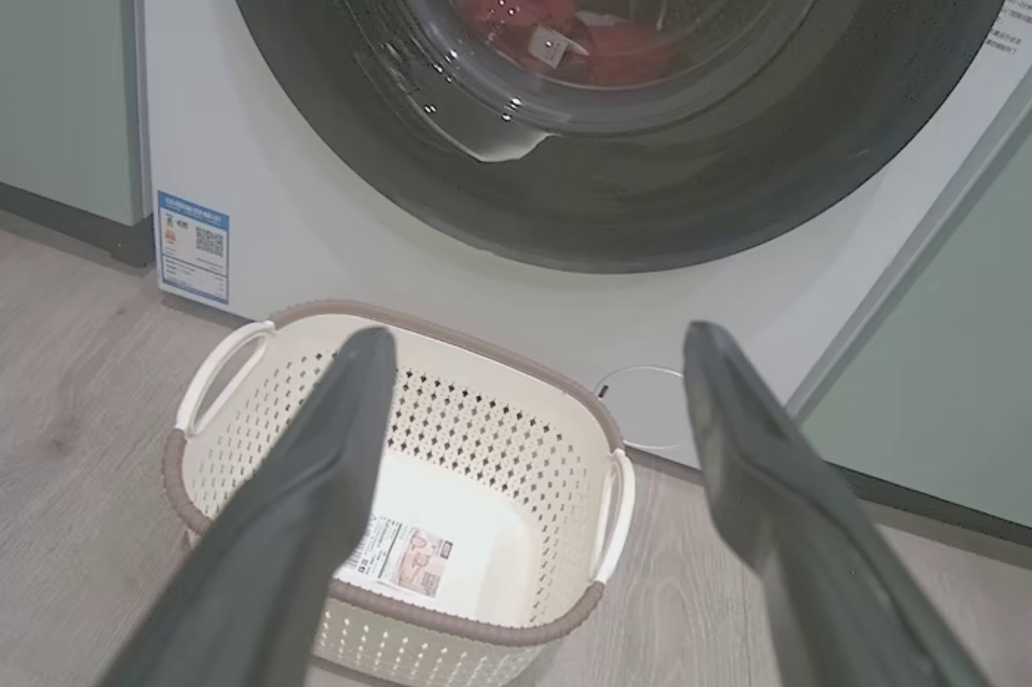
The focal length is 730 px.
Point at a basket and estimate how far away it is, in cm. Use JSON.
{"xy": [473, 576], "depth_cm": 63.0}
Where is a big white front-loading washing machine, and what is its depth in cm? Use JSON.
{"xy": [611, 11], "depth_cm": 60.4}
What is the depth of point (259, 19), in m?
0.508
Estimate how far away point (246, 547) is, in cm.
7.1
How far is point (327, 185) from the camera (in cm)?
62.1
